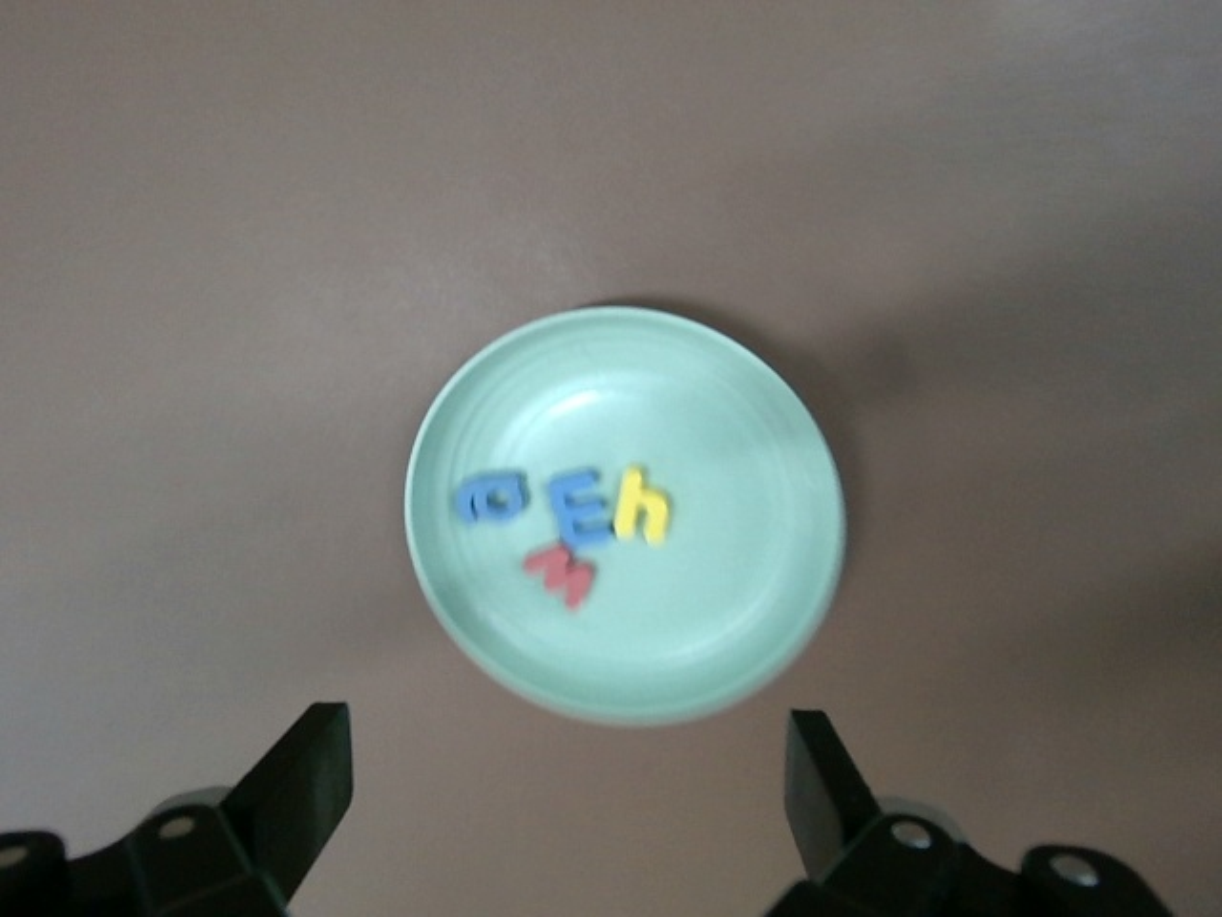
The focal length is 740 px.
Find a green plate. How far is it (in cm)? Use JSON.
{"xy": [736, 516], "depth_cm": 34.8}
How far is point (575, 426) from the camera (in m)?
0.35
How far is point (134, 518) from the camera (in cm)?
40.1
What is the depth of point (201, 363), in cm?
37.1
